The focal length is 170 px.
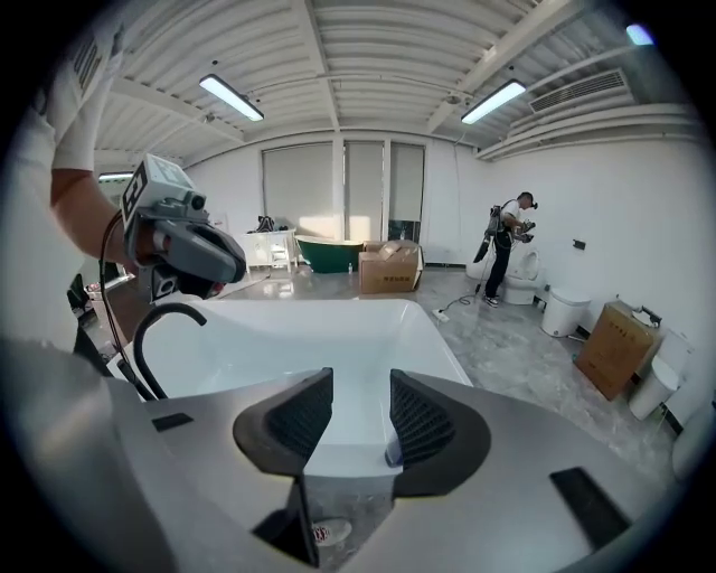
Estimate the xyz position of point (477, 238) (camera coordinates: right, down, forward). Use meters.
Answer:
(2.682, -1.126, 3.389)

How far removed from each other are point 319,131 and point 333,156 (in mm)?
605

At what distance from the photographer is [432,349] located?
612 mm

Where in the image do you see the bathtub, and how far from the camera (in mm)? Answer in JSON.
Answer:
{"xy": [336, 325], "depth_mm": 889}

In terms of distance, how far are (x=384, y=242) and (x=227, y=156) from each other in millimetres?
4020

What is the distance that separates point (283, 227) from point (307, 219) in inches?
21.97

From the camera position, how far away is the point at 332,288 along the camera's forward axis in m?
2.52

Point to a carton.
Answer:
(613,347)

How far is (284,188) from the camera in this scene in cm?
309.9

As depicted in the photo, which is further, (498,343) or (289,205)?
(289,205)

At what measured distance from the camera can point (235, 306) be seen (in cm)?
86.0

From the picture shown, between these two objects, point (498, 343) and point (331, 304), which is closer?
point (331, 304)

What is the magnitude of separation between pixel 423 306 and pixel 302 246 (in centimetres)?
221.9

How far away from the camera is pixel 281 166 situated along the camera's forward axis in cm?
290.5

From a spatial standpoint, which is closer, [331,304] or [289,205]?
[331,304]

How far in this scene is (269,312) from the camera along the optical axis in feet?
2.84

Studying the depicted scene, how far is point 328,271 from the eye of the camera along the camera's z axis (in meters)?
3.12

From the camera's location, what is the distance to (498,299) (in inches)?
85.36

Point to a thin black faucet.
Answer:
(165,308)

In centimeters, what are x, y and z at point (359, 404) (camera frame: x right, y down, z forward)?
(-0.7, 60.4, 77.4)
